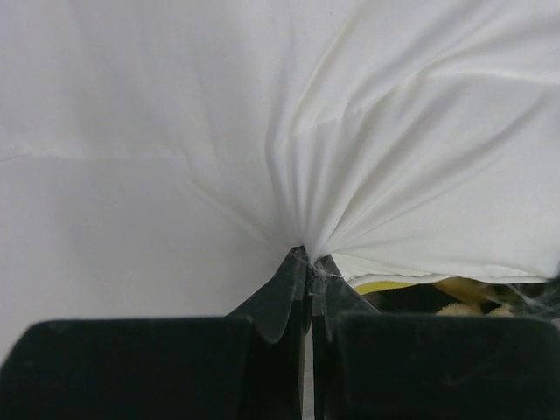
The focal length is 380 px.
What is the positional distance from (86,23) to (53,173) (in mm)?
82

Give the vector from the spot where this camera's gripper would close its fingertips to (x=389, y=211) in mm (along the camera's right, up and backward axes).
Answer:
(57, 18, -80)

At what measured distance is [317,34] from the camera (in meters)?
0.20

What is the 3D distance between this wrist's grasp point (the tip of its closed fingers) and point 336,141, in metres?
0.09

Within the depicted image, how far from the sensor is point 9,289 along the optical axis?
0.753ft

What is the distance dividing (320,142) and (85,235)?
14.7 centimetres

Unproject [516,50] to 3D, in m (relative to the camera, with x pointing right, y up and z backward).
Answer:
(0.155, 0.105, -0.234)

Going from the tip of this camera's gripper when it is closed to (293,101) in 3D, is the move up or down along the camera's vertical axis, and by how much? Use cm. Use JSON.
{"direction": "up", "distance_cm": 7.9}

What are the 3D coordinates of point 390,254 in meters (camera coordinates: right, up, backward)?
(0.073, -0.029, -0.243)

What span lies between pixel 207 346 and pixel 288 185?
193mm

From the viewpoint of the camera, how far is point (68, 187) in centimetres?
22.3

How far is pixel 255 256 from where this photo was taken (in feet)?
0.82

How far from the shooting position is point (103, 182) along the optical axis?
0.737ft

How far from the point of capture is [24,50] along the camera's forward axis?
0.661 feet

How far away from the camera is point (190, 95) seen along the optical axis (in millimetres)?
213

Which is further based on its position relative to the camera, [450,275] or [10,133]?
[450,275]

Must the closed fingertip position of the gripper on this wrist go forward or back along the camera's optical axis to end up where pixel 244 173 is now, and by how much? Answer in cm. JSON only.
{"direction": "forward", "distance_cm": 7.8}

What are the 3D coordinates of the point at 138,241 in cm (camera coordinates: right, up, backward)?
(-8.4, -1.9, -23.4)

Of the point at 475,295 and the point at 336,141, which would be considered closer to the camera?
the point at 336,141

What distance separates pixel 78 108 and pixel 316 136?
0.427ft

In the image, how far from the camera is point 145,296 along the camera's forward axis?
243 millimetres

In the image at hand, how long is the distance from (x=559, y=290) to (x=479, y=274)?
0.09 metres

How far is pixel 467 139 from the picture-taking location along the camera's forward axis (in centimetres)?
23.6

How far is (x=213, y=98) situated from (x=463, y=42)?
0.502 ft
